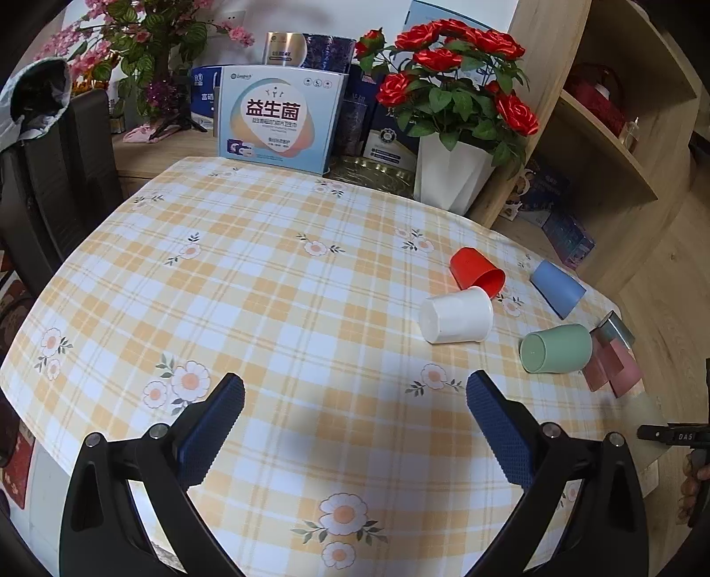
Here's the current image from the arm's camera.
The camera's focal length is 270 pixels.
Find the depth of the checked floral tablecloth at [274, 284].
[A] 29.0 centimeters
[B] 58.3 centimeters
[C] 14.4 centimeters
[A]
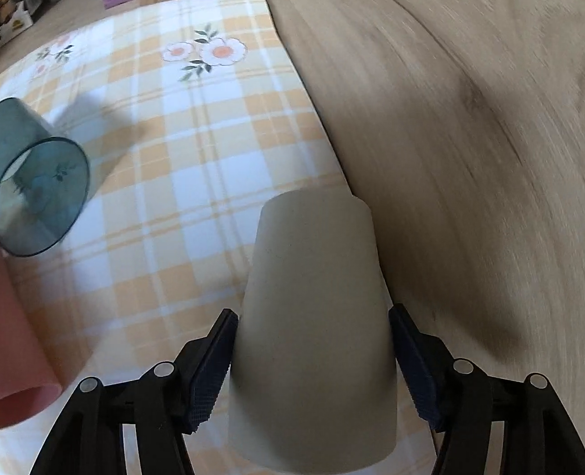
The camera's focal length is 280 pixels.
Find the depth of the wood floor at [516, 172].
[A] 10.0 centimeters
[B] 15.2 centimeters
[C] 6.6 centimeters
[C]
